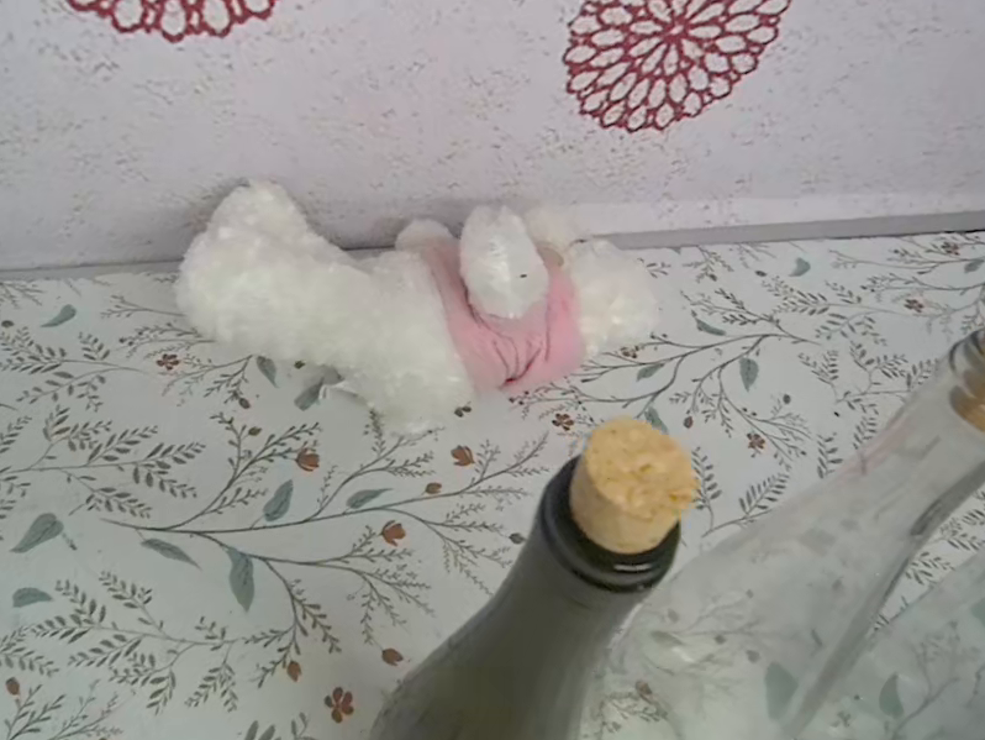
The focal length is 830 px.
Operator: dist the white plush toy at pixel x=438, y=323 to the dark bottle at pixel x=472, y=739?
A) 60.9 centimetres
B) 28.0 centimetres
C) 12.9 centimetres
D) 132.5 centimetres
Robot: B
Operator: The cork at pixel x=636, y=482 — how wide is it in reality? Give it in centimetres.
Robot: 2.2 centimetres
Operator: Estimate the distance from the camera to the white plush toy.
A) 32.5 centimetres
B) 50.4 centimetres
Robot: B
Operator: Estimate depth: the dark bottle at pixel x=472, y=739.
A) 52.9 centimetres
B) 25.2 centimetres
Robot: B
